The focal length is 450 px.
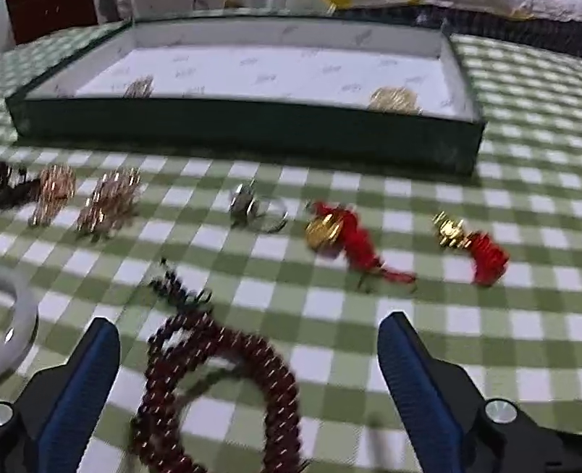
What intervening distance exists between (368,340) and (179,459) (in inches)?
3.19

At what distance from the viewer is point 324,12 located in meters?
0.58

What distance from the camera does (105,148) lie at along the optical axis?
0.28 metres

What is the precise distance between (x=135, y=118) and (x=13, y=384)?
181mm

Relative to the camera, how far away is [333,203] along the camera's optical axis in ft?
0.74

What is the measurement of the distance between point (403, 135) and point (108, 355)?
188 millimetres

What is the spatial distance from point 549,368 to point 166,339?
5.76 inches

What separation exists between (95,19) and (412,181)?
7.277ft

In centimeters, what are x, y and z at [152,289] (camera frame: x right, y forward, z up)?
(-5.7, 17.8, -2.2)

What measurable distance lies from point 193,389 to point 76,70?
0.33m

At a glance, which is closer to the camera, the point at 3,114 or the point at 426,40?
the point at 3,114

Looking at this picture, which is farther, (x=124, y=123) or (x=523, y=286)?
(x=124, y=123)

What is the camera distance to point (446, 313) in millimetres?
171

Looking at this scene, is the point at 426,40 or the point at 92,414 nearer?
the point at 92,414

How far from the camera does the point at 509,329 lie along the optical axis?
6.38 inches

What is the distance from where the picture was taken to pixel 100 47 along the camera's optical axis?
380 millimetres

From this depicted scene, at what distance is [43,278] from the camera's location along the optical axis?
0.611 ft

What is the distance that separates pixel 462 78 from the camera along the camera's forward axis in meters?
0.28

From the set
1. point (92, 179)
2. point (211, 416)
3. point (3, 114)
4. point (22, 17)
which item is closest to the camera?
point (211, 416)

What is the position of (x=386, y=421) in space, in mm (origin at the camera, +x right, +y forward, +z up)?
(33, 137, -61)

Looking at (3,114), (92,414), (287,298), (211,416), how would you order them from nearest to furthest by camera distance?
(92,414) < (211,416) < (287,298) < (3,114)

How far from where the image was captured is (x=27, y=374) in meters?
0.15

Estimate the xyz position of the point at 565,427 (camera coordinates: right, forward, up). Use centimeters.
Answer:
(10.0, 12.6, -6.9)
